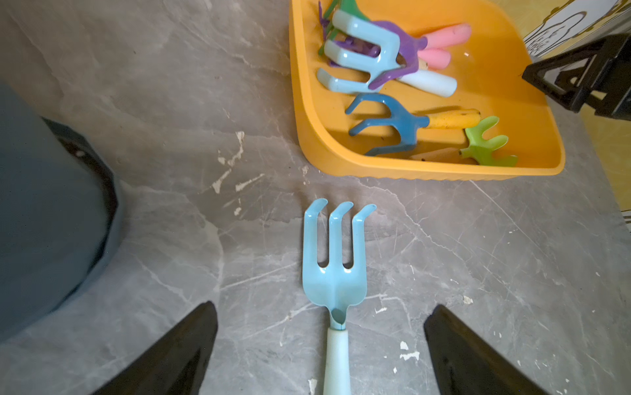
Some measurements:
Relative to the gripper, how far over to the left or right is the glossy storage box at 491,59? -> 27.7 cm to the right
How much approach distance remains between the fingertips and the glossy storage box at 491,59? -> roughly 33.7 cm
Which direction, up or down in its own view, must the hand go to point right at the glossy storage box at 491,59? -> up
